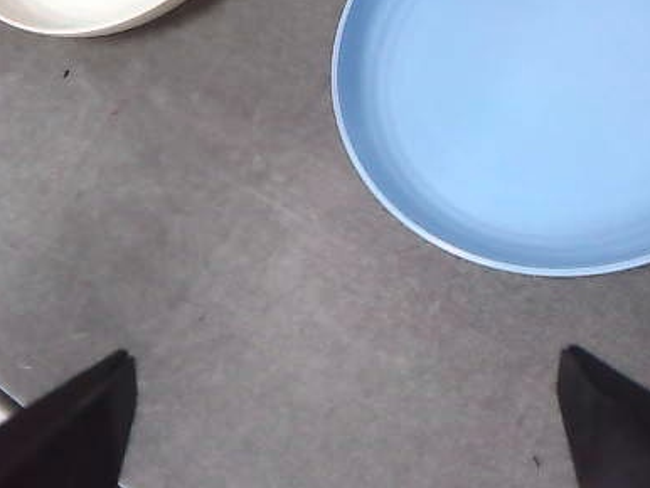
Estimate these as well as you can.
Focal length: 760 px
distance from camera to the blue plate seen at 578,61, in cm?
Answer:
33.6 centimeters
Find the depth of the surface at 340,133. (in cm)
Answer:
36.6 centimeters
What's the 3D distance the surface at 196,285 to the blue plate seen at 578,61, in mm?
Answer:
206 millimeters
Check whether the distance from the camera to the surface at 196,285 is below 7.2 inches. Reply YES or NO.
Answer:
NO
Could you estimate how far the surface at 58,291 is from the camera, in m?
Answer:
0.389 meters
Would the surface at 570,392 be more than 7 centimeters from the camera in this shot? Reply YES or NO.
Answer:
YES
